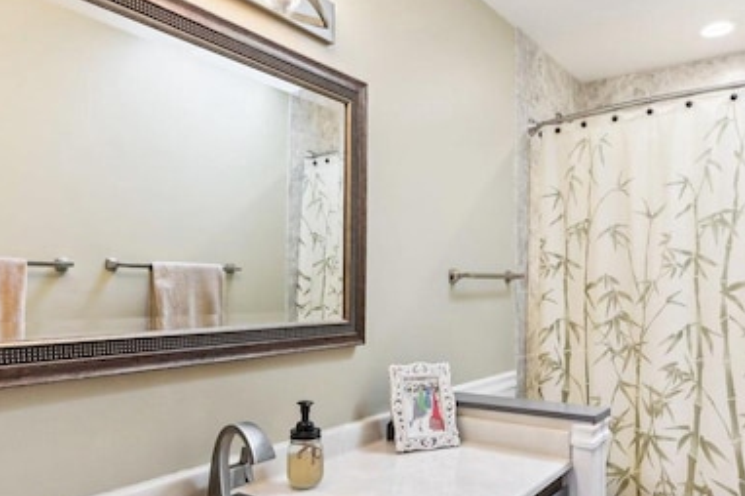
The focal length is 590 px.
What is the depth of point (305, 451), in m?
1.31
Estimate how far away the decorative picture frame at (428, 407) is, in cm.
168.9
